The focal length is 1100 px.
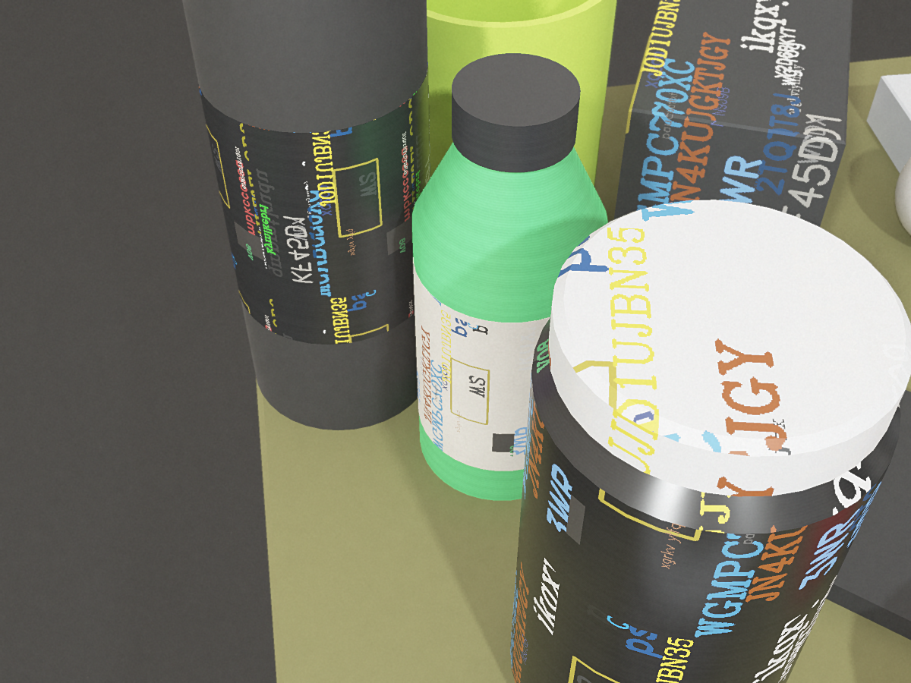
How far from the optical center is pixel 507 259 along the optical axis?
26.6 centimetres

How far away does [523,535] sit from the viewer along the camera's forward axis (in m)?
0.242

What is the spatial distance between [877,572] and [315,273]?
177 millimetres

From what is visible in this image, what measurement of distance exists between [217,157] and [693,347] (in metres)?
0.153

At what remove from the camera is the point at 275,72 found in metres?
0.256

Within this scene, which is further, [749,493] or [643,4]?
[643,4]

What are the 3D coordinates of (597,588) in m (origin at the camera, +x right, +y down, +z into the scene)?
(0.028, 0.048, 0.215)

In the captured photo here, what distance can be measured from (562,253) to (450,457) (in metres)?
0.085

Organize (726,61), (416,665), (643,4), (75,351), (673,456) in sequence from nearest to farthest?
1. (673,456)
2. (416,665)
3. (726,61)
4. (75,351)
5. (643,4)

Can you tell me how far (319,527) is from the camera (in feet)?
1.072

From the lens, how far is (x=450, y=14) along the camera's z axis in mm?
388

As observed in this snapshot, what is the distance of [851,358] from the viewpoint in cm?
18.9

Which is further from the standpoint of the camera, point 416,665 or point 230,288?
point 230,288

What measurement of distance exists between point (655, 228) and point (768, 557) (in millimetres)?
64

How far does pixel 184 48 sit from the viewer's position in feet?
7.112

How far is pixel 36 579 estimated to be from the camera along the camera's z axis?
53.11 inches

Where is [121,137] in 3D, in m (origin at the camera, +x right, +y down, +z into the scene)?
(-0.595, -0.363, 1.968)
